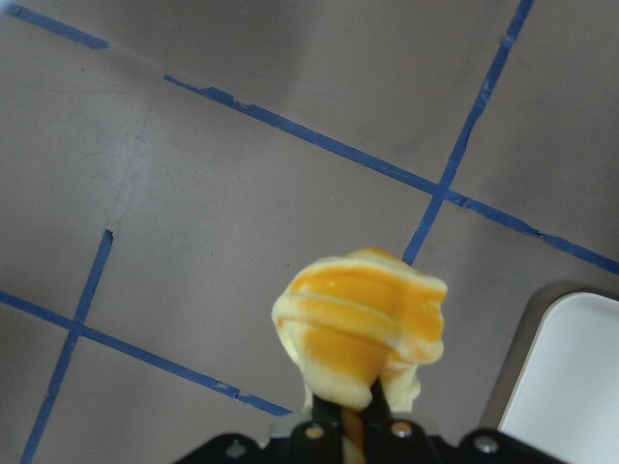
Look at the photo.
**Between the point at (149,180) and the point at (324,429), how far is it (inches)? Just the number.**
12.4

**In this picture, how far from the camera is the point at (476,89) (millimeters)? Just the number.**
365

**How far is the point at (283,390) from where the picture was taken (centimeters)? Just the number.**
40.3

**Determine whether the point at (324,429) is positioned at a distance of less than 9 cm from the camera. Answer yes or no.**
no

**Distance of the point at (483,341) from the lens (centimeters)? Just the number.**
39.3

